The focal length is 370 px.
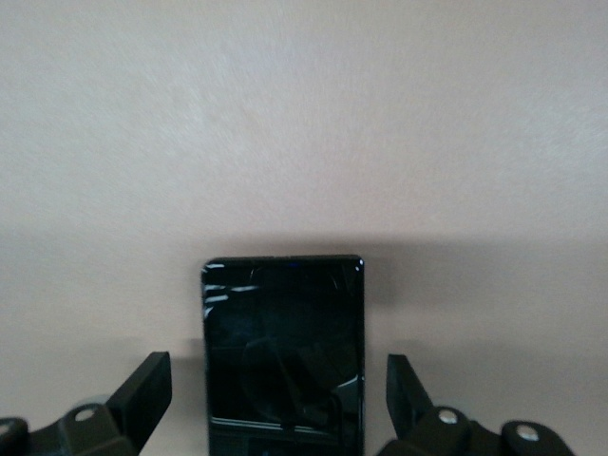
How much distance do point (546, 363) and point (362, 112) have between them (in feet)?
0.48

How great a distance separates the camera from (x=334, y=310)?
15.2 centimetres

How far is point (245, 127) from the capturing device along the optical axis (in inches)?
6.39

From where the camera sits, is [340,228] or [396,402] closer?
[396,402]

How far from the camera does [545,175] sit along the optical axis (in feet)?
0.55

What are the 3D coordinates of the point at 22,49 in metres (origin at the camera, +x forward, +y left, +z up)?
(0.157, 0.122, 0.077)

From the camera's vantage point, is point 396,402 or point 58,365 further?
point 58,365

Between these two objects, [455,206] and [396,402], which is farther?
[455,206]

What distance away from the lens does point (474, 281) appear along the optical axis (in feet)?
0.56

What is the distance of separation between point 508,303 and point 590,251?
0.04m

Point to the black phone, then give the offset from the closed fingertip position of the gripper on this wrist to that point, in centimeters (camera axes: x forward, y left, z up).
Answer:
(283,351), offset (-1.0, -0.1, 0.9)

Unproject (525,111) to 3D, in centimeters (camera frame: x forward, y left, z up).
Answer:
(16.4, -9.9, 5.3)

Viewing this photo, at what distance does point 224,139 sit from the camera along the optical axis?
0.16m

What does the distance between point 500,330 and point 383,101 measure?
0.393 feet

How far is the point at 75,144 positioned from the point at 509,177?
0.20m

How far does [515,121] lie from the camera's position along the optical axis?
0.540 feet

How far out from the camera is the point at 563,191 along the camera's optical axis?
16.8 centimetres

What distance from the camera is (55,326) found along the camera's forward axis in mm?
168
